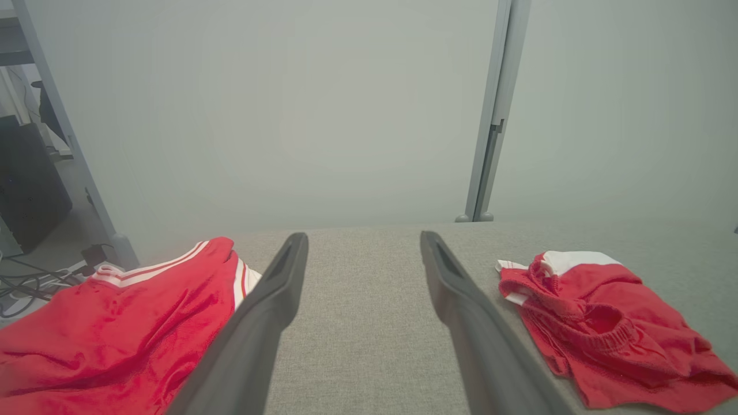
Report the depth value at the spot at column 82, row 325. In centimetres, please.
26.4 centimetres
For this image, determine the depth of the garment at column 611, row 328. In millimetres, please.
231 millimetres
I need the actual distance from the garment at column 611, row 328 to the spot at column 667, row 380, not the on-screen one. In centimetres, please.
5.1 centimetres
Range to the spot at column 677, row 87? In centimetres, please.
68.5 centimetres
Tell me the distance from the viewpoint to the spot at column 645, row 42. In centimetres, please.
63.7 centimetres
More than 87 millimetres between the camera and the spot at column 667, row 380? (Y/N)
Y
